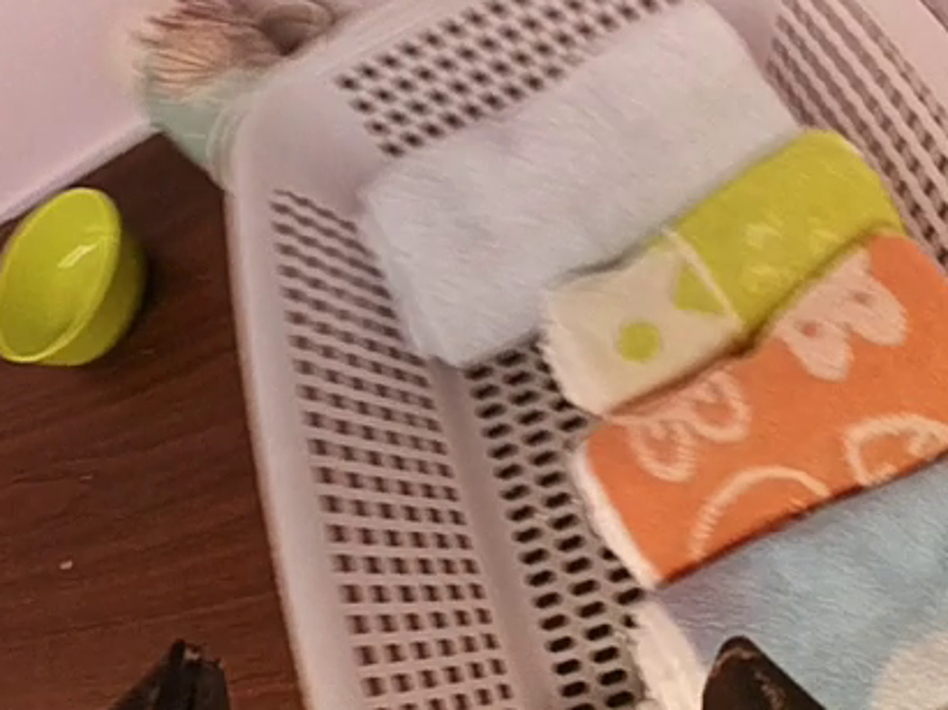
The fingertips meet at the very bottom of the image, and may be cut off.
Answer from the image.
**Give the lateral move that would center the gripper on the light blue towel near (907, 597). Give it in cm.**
right 13.2 centimeters

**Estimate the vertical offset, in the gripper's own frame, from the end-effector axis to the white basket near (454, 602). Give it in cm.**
down 13.4 centimeters

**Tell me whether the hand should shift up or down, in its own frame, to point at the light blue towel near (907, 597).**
down

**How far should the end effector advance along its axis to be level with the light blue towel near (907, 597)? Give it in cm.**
around 7.2 centimeters

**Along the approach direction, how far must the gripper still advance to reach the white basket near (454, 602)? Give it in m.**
around 0.137 meters

